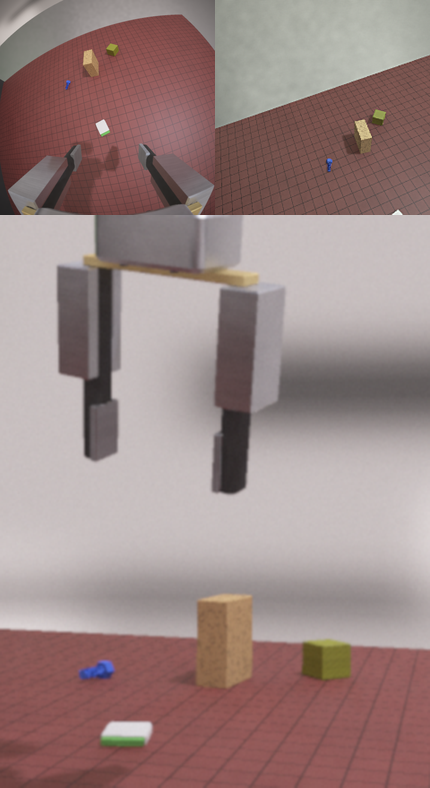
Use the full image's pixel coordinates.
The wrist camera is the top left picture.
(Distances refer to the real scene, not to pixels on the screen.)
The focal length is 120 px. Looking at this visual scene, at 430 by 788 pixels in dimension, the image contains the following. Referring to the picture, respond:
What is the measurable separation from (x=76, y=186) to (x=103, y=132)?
0.218 m

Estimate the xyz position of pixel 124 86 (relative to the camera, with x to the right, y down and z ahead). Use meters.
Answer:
(0.058, -0.070, 0.394)

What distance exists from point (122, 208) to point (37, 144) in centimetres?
39.9

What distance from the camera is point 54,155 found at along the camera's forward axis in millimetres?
387

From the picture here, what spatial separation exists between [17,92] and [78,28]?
6.243 feet

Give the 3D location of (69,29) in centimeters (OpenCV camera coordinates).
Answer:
(-77.0, -153.6, 191.4)

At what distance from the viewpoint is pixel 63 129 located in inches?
15.95

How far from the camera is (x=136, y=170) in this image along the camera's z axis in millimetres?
311

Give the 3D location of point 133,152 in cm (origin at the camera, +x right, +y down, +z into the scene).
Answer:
(7.5, 13.4, 33.0)

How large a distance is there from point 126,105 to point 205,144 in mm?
299

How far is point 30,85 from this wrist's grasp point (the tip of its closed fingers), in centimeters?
57.2

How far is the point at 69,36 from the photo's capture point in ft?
5.991

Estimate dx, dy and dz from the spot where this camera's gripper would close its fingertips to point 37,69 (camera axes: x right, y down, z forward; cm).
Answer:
(-38.4, -26.7, 38.0)

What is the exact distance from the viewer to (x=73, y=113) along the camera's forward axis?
0.413 meters

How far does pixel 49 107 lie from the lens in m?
0.449

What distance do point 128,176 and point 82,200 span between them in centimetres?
19.2

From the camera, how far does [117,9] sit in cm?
181.3

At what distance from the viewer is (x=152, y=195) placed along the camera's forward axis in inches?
10.79

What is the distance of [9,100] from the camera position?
0.554 metres

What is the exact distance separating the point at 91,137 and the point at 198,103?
0.380m
